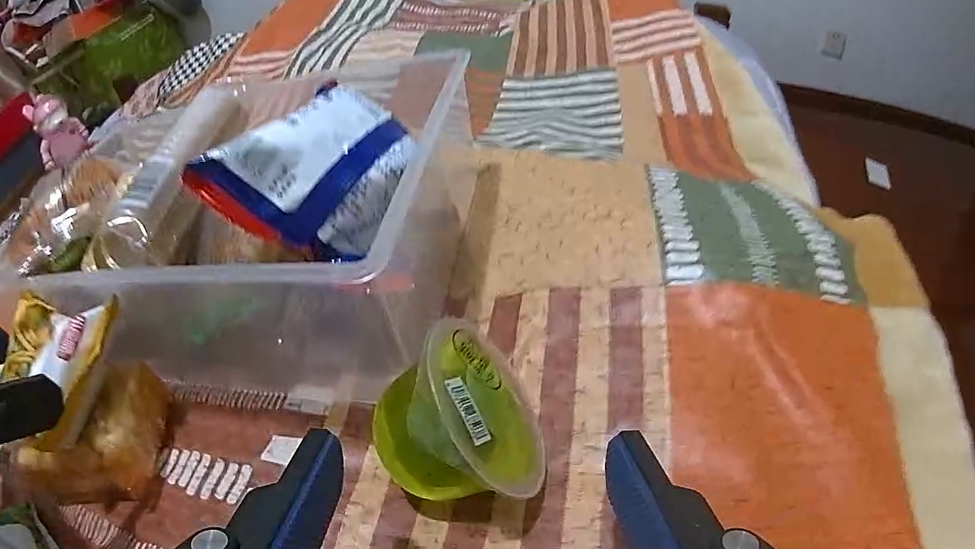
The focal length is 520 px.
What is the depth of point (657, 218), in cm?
21.3
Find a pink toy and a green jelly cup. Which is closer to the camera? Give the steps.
Pink toy: at (62, 133), depth ≈ 82.5 cm
Green jelly cup: at (469, 435), depth ≈ 13.2 cm
Comparison: 13.2 < 82.5
Closer: green jelly cup
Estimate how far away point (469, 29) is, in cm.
60.6
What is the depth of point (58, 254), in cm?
17.9
